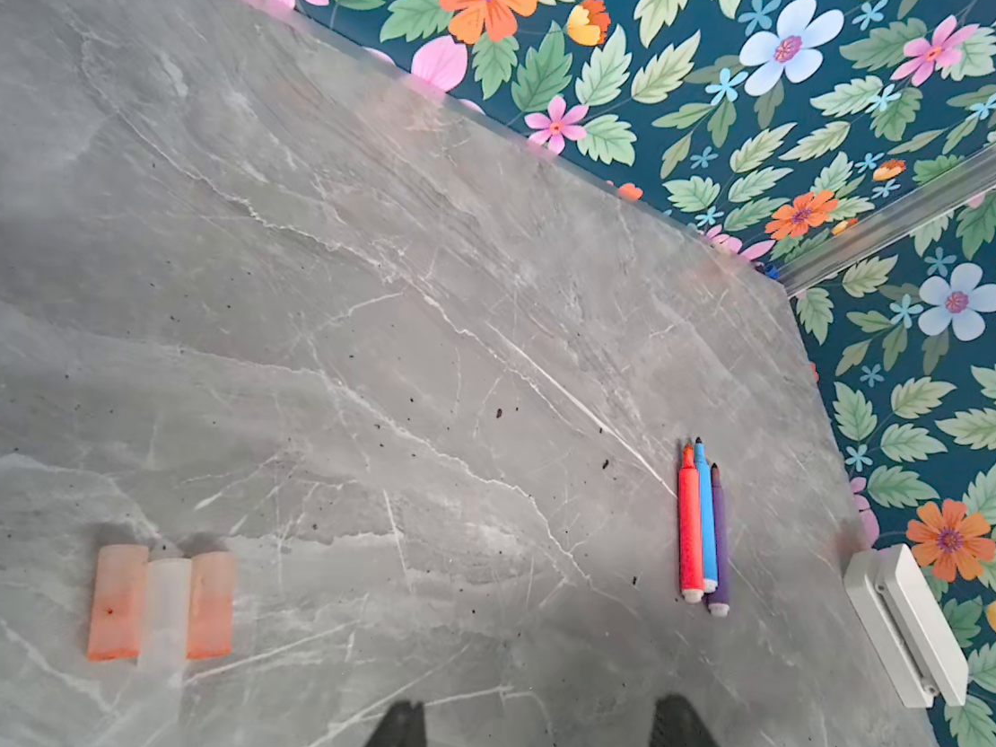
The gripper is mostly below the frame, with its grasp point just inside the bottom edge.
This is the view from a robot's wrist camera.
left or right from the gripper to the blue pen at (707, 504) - Right.
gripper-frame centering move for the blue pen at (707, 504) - 13.5 cm right, 20.3 cm down.
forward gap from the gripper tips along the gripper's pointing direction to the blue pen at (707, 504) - 32.8 cm.
